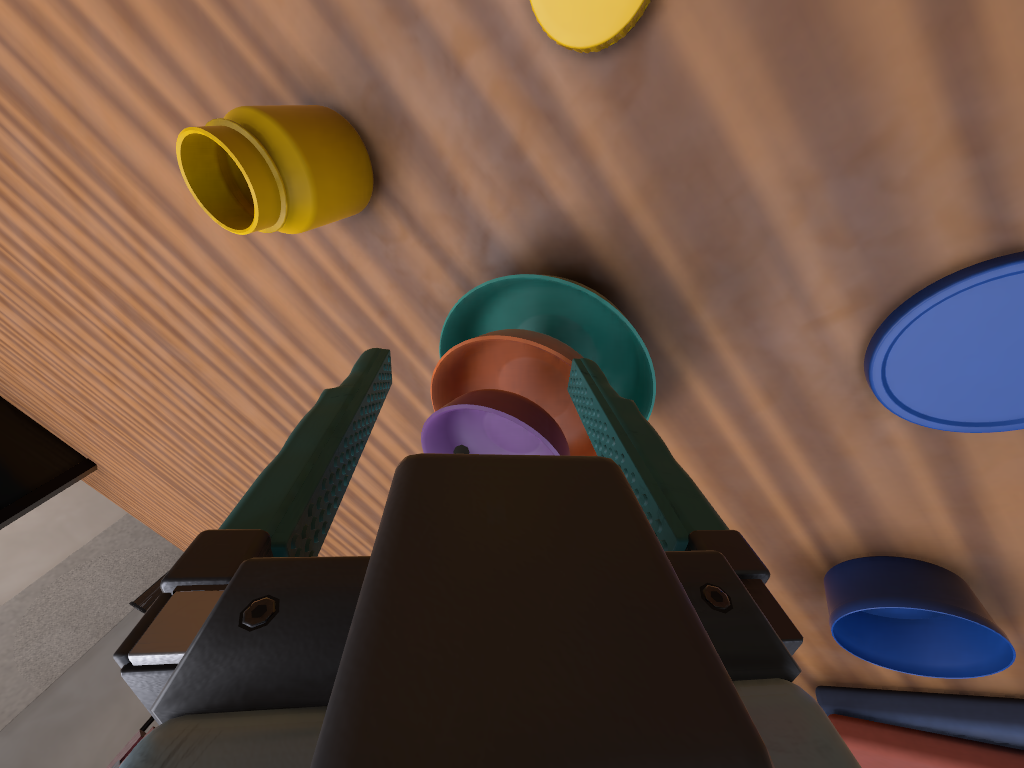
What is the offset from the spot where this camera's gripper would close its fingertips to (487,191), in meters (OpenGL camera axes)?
(-0.002, 0.115, -0.064)

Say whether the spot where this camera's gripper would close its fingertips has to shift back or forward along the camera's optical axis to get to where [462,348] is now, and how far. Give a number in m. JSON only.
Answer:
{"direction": "forward", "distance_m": 0.037}

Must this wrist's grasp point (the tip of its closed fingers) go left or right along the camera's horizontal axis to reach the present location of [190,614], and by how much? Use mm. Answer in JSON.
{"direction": "left", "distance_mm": 37}

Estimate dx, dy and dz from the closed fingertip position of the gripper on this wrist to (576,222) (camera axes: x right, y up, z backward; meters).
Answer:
(0.053, 0.092, -0.055)

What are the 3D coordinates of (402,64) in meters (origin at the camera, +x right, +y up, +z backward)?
(-0.062, 0.181, -0.208)

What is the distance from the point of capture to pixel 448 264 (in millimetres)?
272

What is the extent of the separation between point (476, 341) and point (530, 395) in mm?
69

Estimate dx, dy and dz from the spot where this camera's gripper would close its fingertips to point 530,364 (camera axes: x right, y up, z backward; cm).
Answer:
(2.5, 0.6, -6.3)

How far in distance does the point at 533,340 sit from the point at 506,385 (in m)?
0.071

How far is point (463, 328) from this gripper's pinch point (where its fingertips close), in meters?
0.106

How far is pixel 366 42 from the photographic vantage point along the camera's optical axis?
20.8 centimetres

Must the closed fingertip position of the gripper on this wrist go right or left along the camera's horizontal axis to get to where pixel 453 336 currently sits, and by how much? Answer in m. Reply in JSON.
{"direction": "left", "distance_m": 0.029}

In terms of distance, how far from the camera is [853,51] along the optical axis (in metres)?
0.148

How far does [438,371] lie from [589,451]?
0.106 metres

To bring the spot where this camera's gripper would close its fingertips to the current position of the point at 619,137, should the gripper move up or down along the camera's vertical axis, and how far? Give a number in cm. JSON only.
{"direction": "up", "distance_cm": 12.3}

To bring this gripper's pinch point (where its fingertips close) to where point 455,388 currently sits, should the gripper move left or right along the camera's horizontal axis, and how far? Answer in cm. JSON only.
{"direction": "left", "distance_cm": 2.5}

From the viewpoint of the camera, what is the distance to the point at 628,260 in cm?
22.5

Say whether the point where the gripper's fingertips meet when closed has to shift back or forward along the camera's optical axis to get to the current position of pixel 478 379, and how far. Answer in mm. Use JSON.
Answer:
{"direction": "forward", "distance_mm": 81}

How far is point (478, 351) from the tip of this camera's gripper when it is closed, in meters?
0.064

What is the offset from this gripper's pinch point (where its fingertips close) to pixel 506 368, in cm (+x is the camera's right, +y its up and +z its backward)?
(1.0, 0.4, -7.2)
